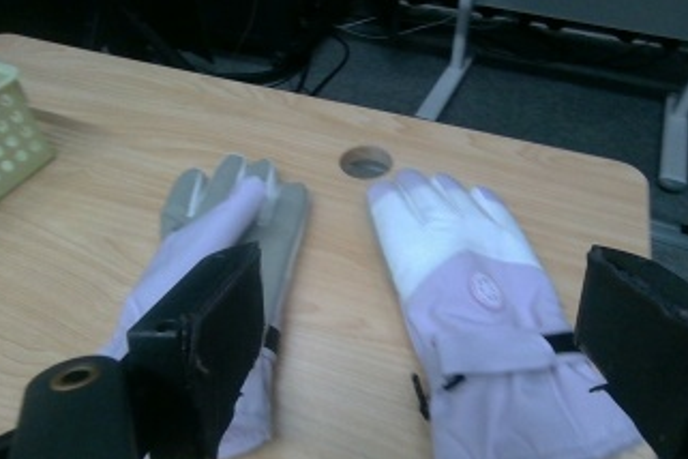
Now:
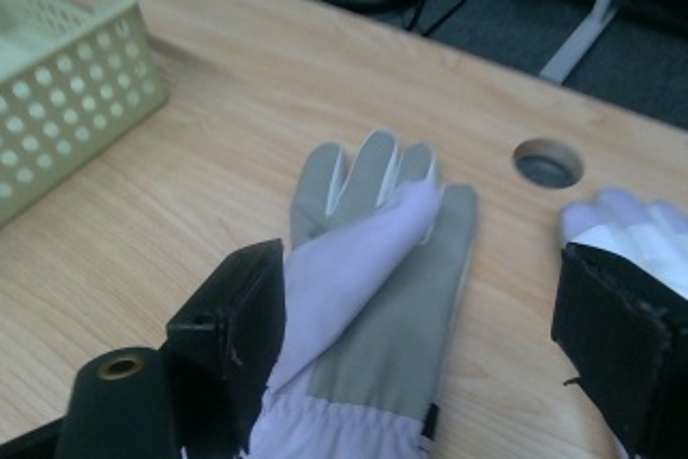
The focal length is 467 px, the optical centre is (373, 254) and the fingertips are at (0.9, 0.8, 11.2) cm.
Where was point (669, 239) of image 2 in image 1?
[439, 194]
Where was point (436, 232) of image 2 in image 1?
[274, 217]
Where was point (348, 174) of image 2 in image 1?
[206, 188]
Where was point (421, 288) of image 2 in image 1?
[262, 255]
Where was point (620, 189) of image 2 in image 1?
[412, 170]
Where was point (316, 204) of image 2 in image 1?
[179, 210]
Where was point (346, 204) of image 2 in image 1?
[203, 207]
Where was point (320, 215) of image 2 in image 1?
[183, 217]
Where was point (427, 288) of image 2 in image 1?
[267, 254]
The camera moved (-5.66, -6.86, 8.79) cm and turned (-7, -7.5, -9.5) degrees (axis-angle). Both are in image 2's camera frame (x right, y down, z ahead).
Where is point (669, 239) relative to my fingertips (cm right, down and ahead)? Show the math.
Match in image 1: (439, 194)
Lens distortion: small
Without the rotation = (439, 194) rotated by (7, 7.5, 9.5) degrees = (519, 150)
Disparity in x = 519 - 669 = -150 px
Pixels from centre = 519 - 373 = 146 px
Depth = (focal length * move right - pixels from centre * move ahead) / disparity = (467 * (-5.66) - 146 * 8.79) / (-150) = (-2643.22 - 1283.34) / (-150) = -3926.56 / (-150) = 26.2 cm
Right of the camera ≈ 16.9 cm
Down from the camera ≈ -0.9 cm
Offset = (right, down, depth) - fingertips = (16.9, -0.9, 26.2) - (0.9, 0.8, 11.2) = (16.0, -1.7, 15.0) cm
Between the fingers? no
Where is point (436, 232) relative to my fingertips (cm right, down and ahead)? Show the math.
Match in image 1: (274, 217)
Lens distortion: small
Without the rotation = (274, 217) rotated by (7, 7.5, 9.5) degrees = (347, 149)
Disparity in x = 347 - 436 = -89 px
Pixels from centre = 347 - 373 = -26 px
Depth = (focal length * move right - pixels from centre * move ahead) / disparity = (467 * (-5.66) - (-26) * 8.79) / (-89) = (-2643.22 - (-228.54)) / (-89) = -2414.68 / (-89) = 27.1 cm
Right of the camera = (x - centre x) * depth / focal length = (436 - 373) * 27.1 / 467 = 3.7 cm
Down from the camera = (y - centre y) * depth / focal length = (232 - 254) * 27.1 / 467 = -1.3 cm
Offset = (right, down, depth) - fingertips = (3.7, -1.3, 27.1) - (0.9, 0.8, 11.2) = (2.8, -2.1, 15.9) cm
Between the fingers? no
